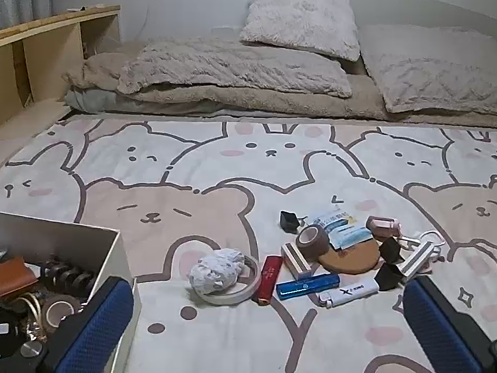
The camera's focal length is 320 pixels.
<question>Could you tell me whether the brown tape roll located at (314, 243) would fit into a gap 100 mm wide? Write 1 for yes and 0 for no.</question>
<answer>1</answer>
